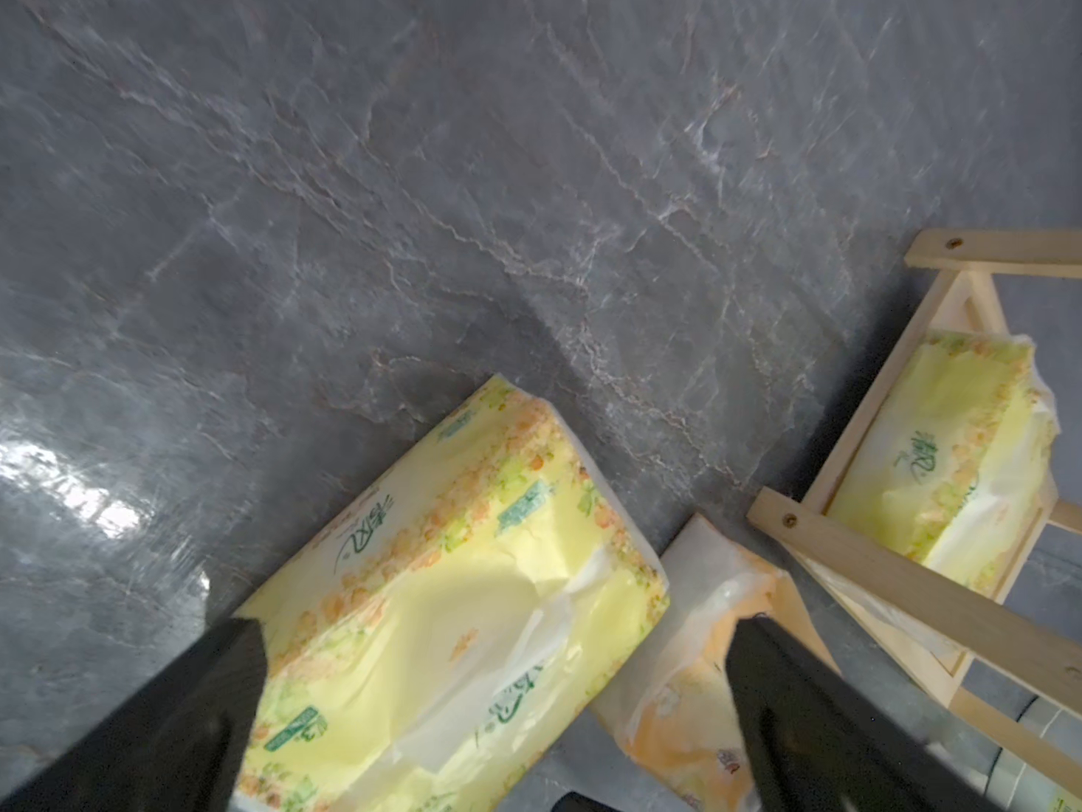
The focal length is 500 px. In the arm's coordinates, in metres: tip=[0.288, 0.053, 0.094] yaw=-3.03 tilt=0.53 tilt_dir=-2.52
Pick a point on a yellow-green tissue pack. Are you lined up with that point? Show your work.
Yellow-green tissue pack: at (458, 613)
Spot straight below the gripper: (407, 521)
Error right in the image: about 0.011 m
Error up in the image: about -0.024 m
Image right, in the arm's axes = (cos(yaw), sin(yaw)) = (cos(-3.03), sin(-3.03)) = (-0.994, -0.111)
Image up, in the arm's axes = (-sin(yaw), cos(yaw)) = (0.111, -0.994)
Move = error right * image right + error up * image up = 0.011 * (-0.994, -0.111) + (-0.024) * (0.111, -0.994) = (-0.014, 0.023) m
Goal = tip + move = (0.288, 0.053) + (-0.014, 0.023) = (0.274, 0.076) m
Length of the move = sqrt((-0.014)^2 + 0.023^2) = 0.027 m
Lined up (within 0.02 m)? 0.027 >= 0.02, so no
